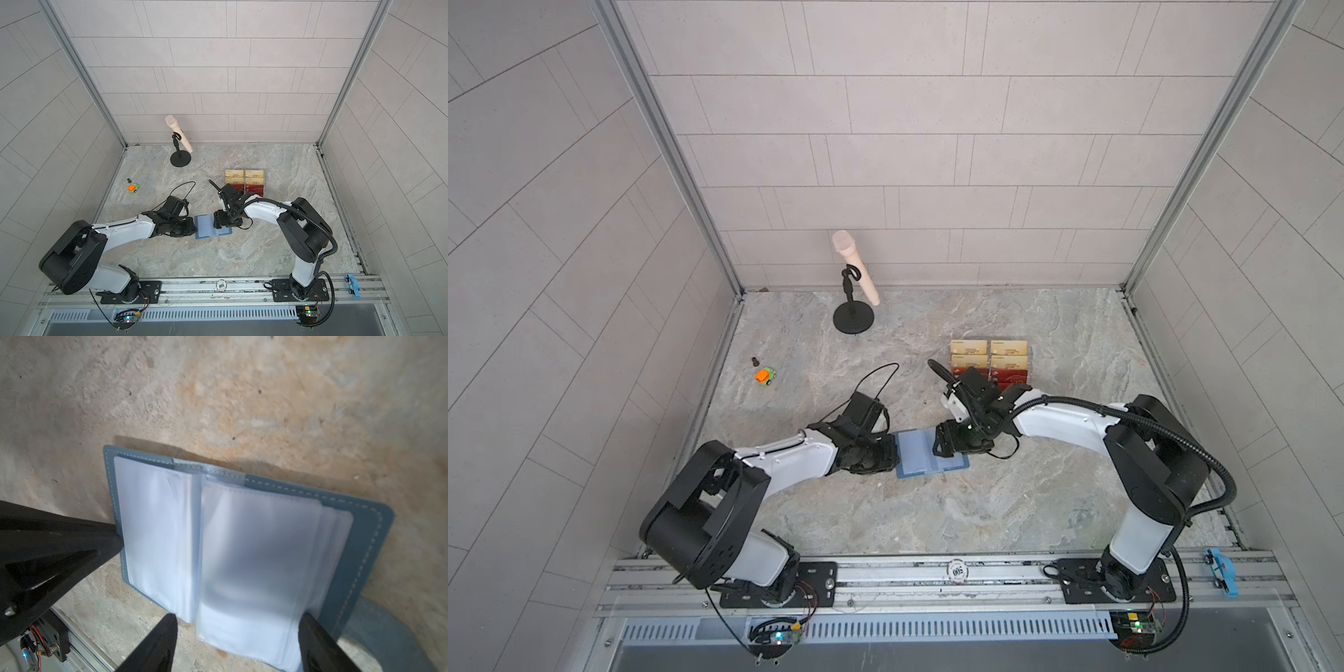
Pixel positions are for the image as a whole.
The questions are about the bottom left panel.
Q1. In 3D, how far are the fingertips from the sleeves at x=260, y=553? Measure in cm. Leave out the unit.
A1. 4

